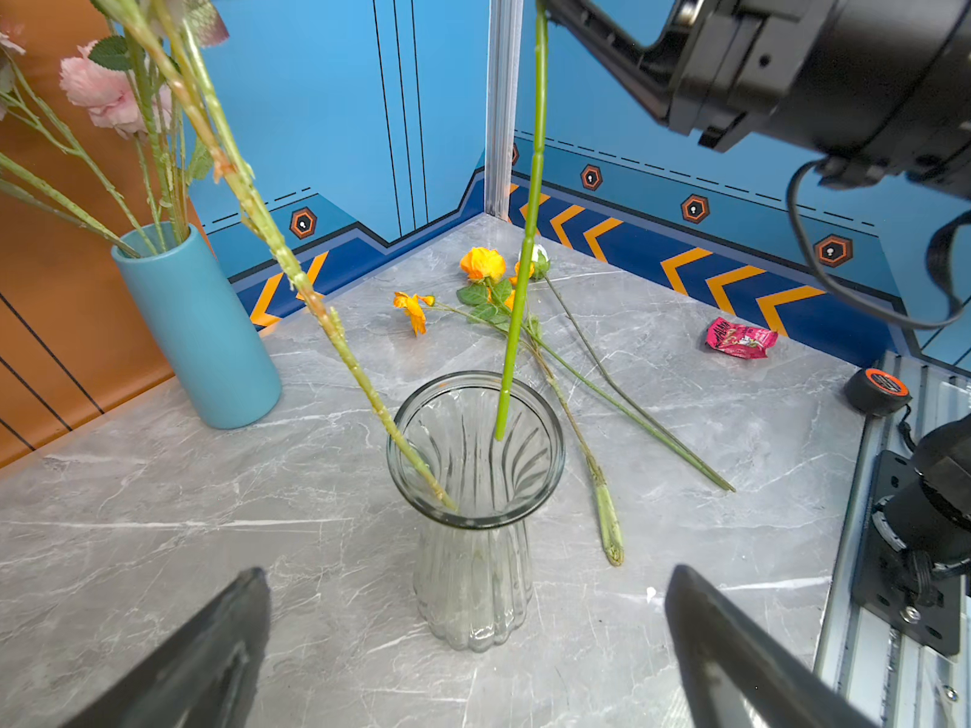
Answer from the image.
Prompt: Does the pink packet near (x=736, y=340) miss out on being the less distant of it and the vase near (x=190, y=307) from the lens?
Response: Yes

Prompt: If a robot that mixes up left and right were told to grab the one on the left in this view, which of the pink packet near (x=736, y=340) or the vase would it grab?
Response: The pink packet

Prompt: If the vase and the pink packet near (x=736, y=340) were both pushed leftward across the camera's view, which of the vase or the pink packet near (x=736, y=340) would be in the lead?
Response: The vase

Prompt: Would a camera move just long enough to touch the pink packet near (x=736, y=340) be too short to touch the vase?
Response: No

